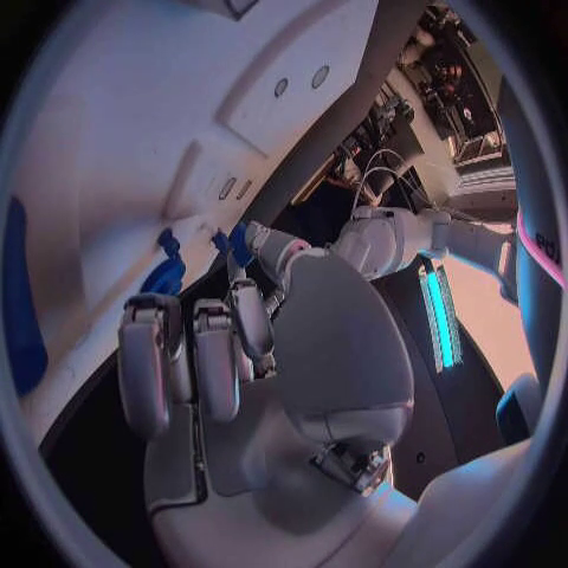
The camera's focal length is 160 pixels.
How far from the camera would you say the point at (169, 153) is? 2.5 inches
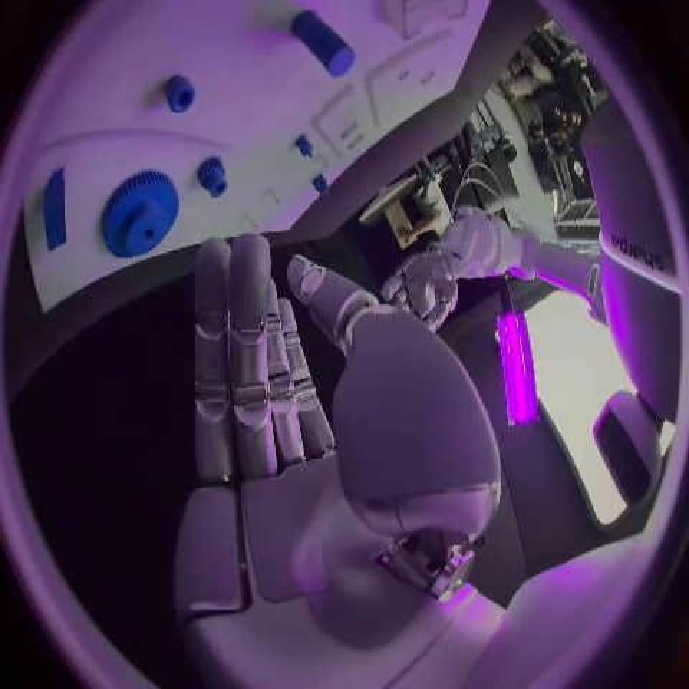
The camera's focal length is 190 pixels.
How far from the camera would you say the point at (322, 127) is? 6.2 inches
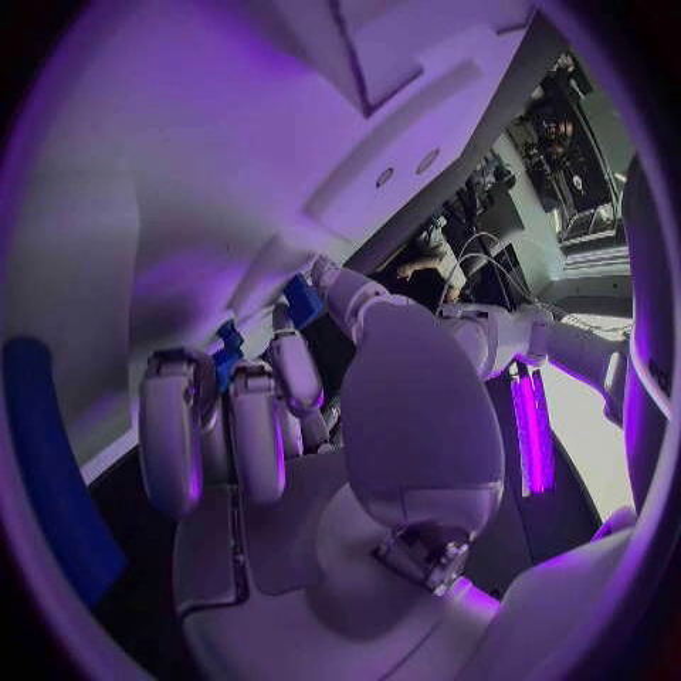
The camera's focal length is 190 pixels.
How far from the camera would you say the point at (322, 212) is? 3.5 inches
